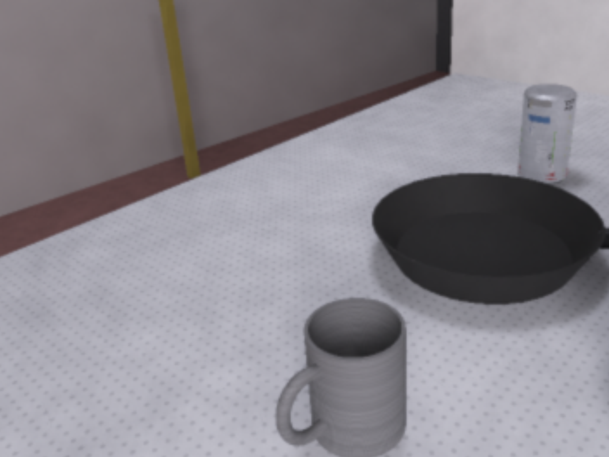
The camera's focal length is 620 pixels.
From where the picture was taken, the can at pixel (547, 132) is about 0.781 m away.
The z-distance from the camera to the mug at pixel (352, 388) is 0.416 m.
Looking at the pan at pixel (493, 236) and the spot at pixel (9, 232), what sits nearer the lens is the pan at pixel (493, 236).
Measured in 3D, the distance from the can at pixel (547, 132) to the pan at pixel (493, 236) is 0.183 m.
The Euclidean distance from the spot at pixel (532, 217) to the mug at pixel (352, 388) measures 0.405 m.
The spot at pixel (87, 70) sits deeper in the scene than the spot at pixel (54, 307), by 1.955 m.
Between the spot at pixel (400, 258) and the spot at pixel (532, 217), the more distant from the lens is the spot at pixel (532, 217).
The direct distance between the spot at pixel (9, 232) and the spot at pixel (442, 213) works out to 2.106 m.
